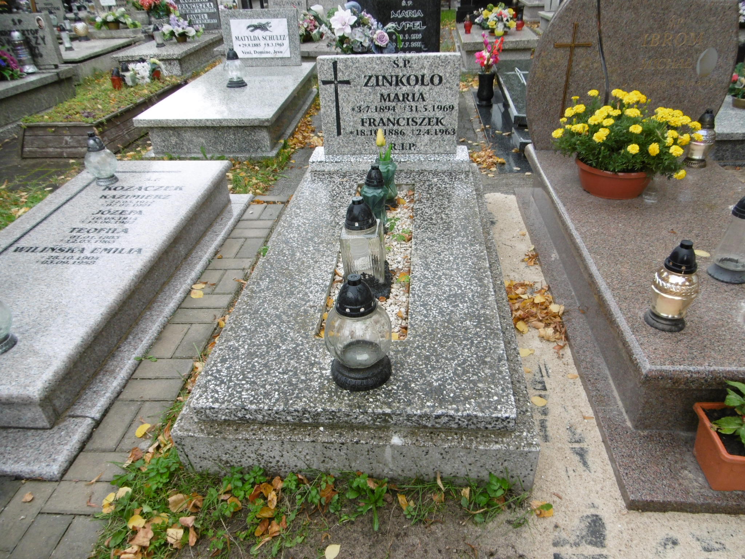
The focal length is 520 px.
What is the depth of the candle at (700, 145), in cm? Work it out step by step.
Endpoints: (712, 109), (690, 167)
True size: about 26.5 cm
Size in the image = sqrt((712 - 690)^2 + (167 - 109)^2) = 62 px
Distance from the camera = focal length * true size / size in the image = 520 * 26.5 / 62 = 222.3 cm
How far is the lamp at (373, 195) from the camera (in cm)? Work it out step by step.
Endpoints: (377, 165), (376, 218)
True size: about 21.3 cm
Size in the image = sqrt((377 - 376)^2 + (218 - 165)^2) = 53 px
Distance from the camera = focal length * true size / size in the image = 520 * 21.3 / 53 = 209.0 cm
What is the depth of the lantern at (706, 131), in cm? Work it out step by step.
Endpoints: (712, 109), (691, 167)
True size: about 26.3 cm
Size in the image = sqrt((712 - 691)^2 + (167 - 109)^2) = 62 px
Distance from the camera = focal length * true size / size in the image = 520 * 26.3 / 62 = 220.6 cm
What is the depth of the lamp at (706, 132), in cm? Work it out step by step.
Endpoints: (712, 110), (691, 167)
True size: about 26.2 cm
Size in the image = sqrt((712 - 691)^2 + (167 - 110)^2) = 61 px
Distance from the camera = focal length * true size / size in the image = 520 * 26.2 / 61 = 223.3 cm
